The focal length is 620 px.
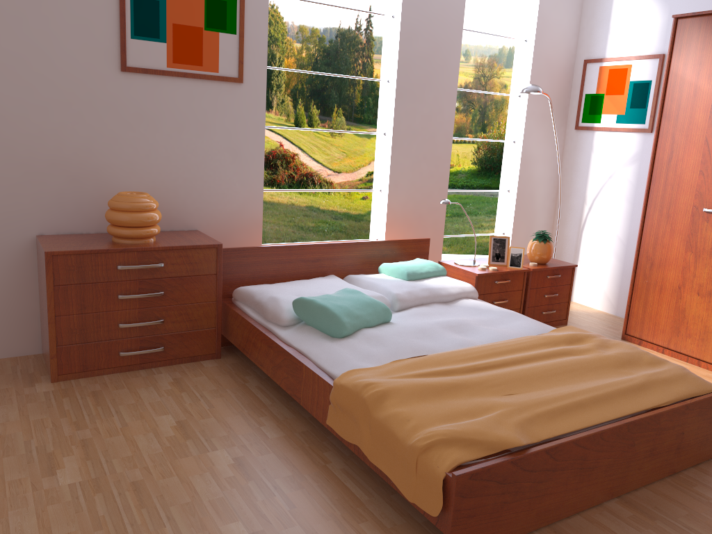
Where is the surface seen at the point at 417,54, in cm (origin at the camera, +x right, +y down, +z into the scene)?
(40, -137, 398)

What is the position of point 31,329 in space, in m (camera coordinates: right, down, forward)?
(-1.65, 0.32, 3.14)

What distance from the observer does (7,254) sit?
300cm

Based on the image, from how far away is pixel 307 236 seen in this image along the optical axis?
6189 mm

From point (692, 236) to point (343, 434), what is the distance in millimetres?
2530

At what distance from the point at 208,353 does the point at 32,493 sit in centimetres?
128

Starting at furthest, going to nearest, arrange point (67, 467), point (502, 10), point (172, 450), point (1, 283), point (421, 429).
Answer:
point (502, 10) → point (1, 283) → point (172, 450) → point (67, 467) → point (421, 429)

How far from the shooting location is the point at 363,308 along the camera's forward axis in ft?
9.62

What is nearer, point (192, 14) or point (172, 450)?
point (172, 450)

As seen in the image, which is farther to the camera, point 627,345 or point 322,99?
point 322,99

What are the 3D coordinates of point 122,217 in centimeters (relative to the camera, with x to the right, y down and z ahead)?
(-111, -23, 294)

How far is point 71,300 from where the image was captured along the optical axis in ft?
9.25

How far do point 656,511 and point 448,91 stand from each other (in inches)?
114

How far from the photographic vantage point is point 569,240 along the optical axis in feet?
16.1

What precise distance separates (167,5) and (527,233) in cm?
309

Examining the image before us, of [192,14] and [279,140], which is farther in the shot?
[279,140]

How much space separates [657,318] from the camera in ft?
12.5

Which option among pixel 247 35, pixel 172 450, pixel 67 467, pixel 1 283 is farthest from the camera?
pixel 247 35

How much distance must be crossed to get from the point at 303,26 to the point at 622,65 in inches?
111

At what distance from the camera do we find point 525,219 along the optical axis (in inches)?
190

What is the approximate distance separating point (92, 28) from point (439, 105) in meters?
2.18

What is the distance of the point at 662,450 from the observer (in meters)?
2.31

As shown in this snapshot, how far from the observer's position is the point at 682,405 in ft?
7.59
